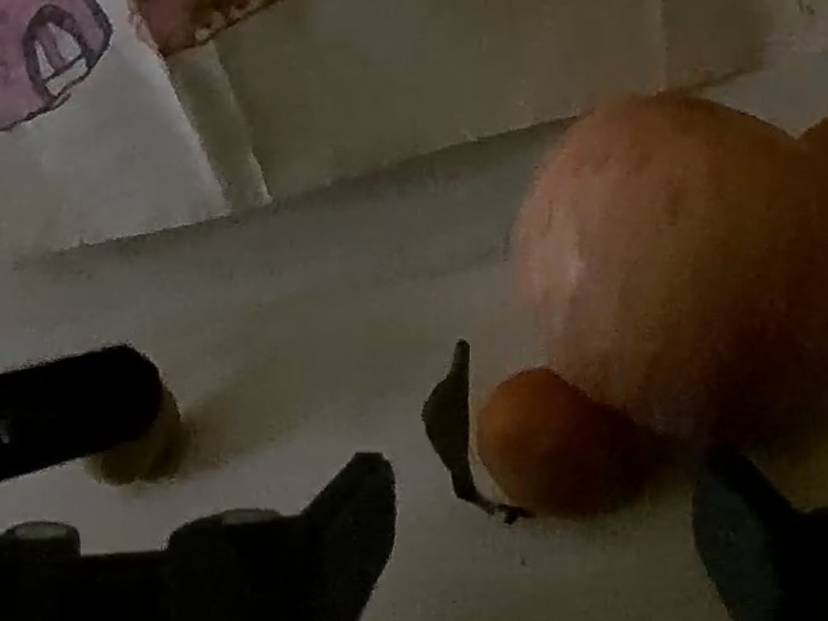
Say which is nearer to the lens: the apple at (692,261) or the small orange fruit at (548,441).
the apple
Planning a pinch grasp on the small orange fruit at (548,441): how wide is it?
~3.4 centimeters
